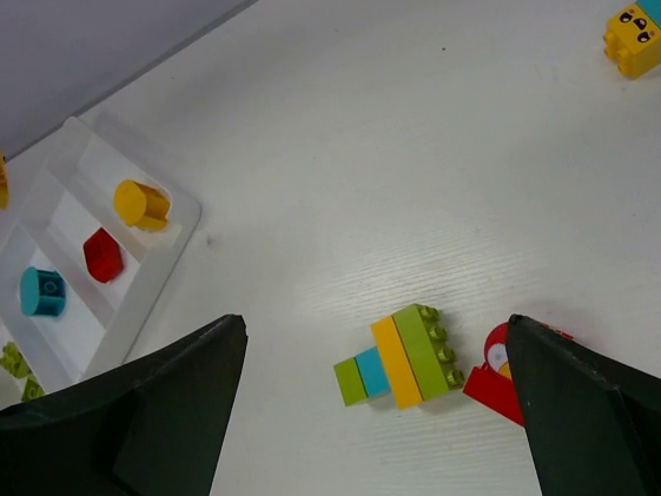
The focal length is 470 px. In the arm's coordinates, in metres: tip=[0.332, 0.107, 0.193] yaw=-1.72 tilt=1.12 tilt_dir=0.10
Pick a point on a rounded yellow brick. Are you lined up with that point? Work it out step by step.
Rounded yellow brick: at (143, 206)
Where the gripper would land, going straight down: (497, 342)
Offset right in the picture ≈ -0.354 m
Offset up in the picture ≈ 0.145 m
Picture right, in the arm's axes = (cos(yaw), sin(yaw)) = (cos(-1.72), sin(-1.72)) = (-0.149, -0.989)
Picture up, in the arm's axes = (-sin(yaw), cos(yaw)) = (0.989, -0.149)
Move = offset right × picture right + offset up × picture up = -0.354 × (-0.149, -0.989) + 0.145 × (0.989, -0.149) = (0.196, 0.329) m
Target = tip + move = (0.332, 0.107) + (0.196, 0.329) = (0.528, 0.436) m
Distance to move = √(0.196² + 0.329²) = 0.383 m
Lined up (within 0.02 m)? 0.383 ≥ 0.02, so no
